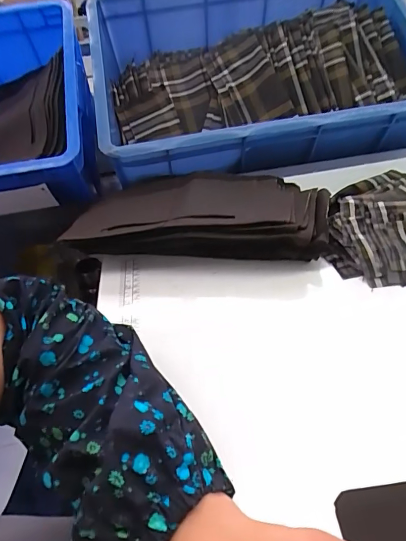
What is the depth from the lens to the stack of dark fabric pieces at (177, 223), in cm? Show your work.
Opposite edges: (59, 237), (327, 245)
True size parallel to the image plane ≈ 34.0 cm
Size in the image = √((327 − 59)² + (245 − 237)²) = 268 px
Focal length ≈ 390 px
Distance = focal length × true size ÷ size in the image = 390 × 34.0 ÷ 268 = 49.5 cm
